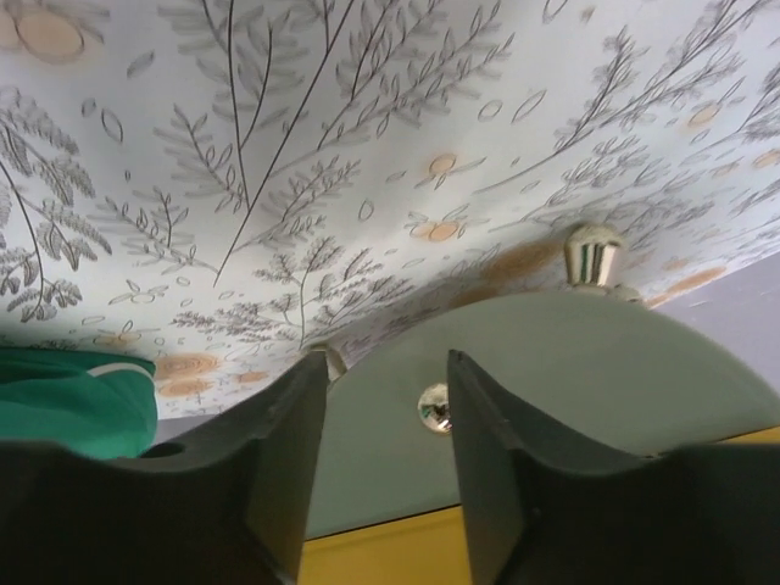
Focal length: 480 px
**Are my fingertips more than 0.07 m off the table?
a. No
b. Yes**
a

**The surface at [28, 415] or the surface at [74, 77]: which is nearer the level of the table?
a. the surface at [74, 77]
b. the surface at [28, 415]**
a

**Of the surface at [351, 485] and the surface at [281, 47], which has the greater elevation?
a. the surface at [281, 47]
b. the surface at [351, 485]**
b

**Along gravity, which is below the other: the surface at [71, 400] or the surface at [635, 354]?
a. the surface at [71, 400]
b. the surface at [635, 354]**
a

